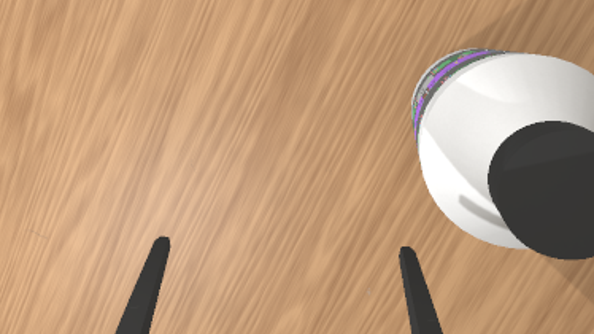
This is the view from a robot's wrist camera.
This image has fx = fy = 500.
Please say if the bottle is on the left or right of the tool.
right
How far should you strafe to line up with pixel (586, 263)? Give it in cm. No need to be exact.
right: 14
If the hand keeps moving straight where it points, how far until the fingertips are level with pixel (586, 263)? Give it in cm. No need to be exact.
7
